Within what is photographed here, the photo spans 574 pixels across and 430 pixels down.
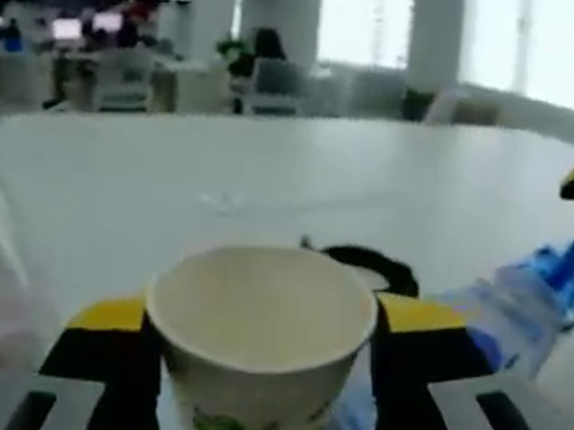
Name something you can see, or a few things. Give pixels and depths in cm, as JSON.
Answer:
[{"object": "table", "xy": [214, 195], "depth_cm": 47.4}, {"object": "paper cup", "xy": [260, 355], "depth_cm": 8.3}]

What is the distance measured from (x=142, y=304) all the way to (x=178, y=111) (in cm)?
307.3

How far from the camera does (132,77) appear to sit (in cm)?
261.3

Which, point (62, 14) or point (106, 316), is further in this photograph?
point (62, 14)

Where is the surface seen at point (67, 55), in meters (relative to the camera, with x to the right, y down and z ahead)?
(-1.938, -1.329, 2.534)

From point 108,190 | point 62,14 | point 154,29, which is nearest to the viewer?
point 108,190

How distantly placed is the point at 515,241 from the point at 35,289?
1.683 ft

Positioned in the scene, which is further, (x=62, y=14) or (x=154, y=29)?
(x=154, y=29)

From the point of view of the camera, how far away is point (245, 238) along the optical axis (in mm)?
384

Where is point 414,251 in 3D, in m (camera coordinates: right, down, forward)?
(0.142, 0.045, 0.391)

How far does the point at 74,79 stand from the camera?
9.128ft

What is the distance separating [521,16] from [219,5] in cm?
444.9

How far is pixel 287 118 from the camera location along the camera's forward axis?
1067 millimetres

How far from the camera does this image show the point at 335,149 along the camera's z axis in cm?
77.7

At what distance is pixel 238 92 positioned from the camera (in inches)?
110.92

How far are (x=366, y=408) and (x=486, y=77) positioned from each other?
113.95 inches

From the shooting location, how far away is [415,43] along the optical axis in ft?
9.550

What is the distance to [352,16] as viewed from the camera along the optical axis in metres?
3.635
